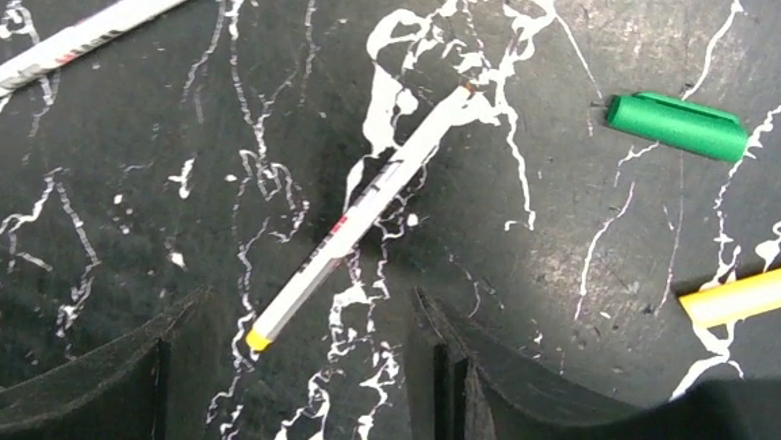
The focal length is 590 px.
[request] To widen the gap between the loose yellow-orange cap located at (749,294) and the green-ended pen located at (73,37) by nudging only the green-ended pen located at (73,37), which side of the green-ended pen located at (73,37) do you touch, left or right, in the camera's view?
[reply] right
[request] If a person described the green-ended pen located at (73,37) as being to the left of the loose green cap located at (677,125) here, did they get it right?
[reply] yes
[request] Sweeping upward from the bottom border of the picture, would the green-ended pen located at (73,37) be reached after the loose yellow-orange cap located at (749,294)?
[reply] yes
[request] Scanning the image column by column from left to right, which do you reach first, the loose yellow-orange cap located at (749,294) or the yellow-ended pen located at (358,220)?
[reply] the yellow-ended pen
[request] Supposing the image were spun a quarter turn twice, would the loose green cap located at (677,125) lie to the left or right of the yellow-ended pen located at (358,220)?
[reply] left
